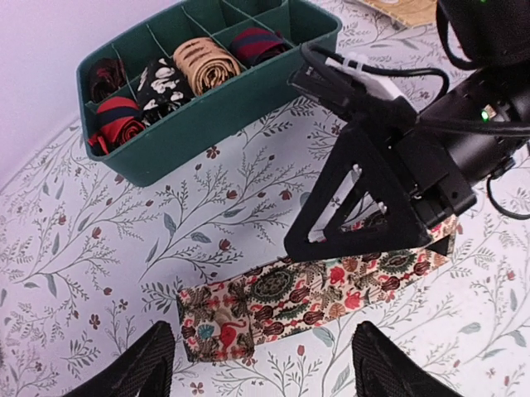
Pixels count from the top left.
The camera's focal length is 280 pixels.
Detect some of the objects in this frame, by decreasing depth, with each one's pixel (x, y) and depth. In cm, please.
rolled necktie: [106, 76]; 30.4 cm
green storage box: [217, 115]; 27.6 cm
rolled necktie: [206, 66]; 27.0 cm
rolled necktie: [254, 45]; 26.4 cm
rolled necktie: [118, 121]; 26.0 cm
rolled necktie: [162, 88]; 24.6 cm
rolled necktie: [227, 319]; 18.5 cm

